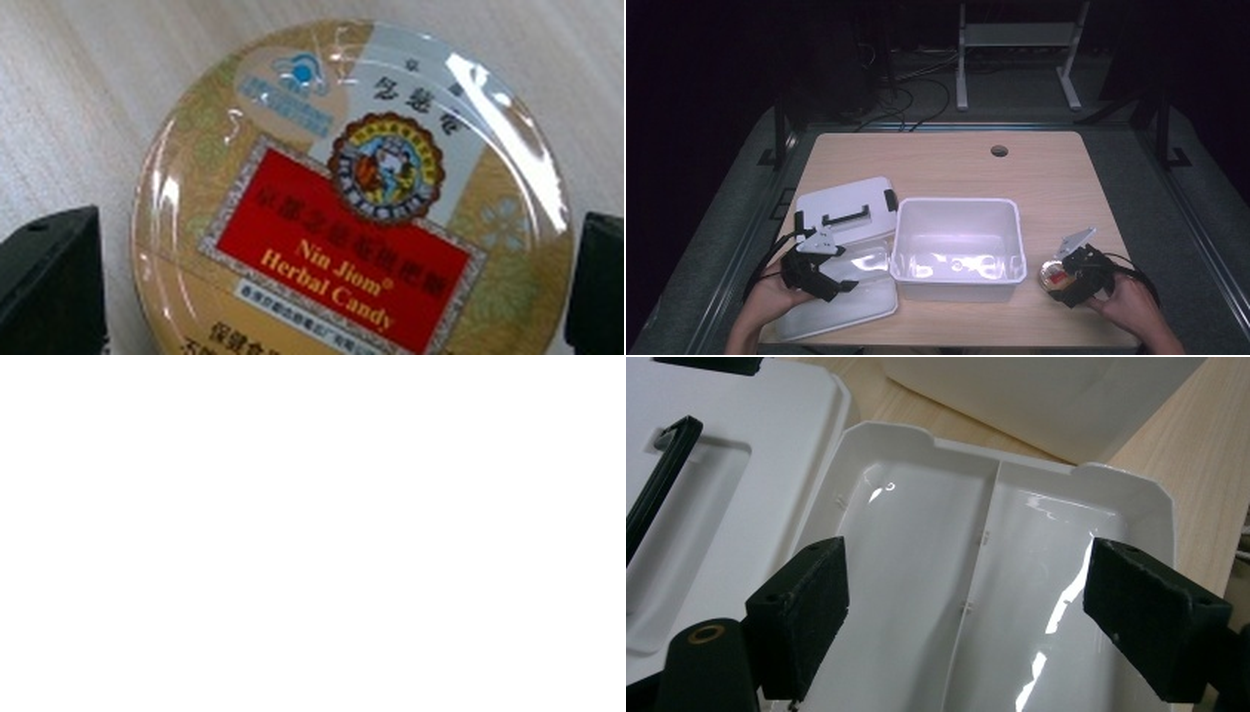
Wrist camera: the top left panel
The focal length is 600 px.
[request] If I'm looking through this camera, how far away is the surface at <270, 3>? Answer in a sentence.
[reply] In camera coordinates, the surface at <270, 3> has a depth of 125 millimetres.
[request] Compute the depth of the round gold candy tin at <350, 237> in camera coordinates. Answer in a sentence.
[reply] The round gold candy tin at <350, 237> lies at roughly 95 millimetres from the camera.
[request] How far apart are the round gold candy tin at <350, 237> and the surface at <377, 37> in real space, point to point? Answer in a sentence.
[reply] The 3D distance between the round gold candy tin at <350, 237> and the surface at <377, 37> comes to 33 millimetres.
[request] Estimate how far from the lens the surface at <587, 317> is. Answer in a sentence.
[reply] The surface at <587, 317> sits 93 millimetres from the camera.
[request] Tell me the distance between the surface at <620, 75> and the surface at <168, 108>. Answer in a sentence.
[reply] A string stretched from the surface at <620, 75> to the surface at <168, 108> would measure 95 millimetres.
[request] Tell me the distance between the camera and the surface at <48, 146>. Answer in a sentence.
[reply] Along the camera's viewing axis, the surface at <48, 146> is 116 millimetres out.
[request] From the camera's viewpoint, is the surface at <620, 75> closer in than the surface at <311, 260>?
[reply] no
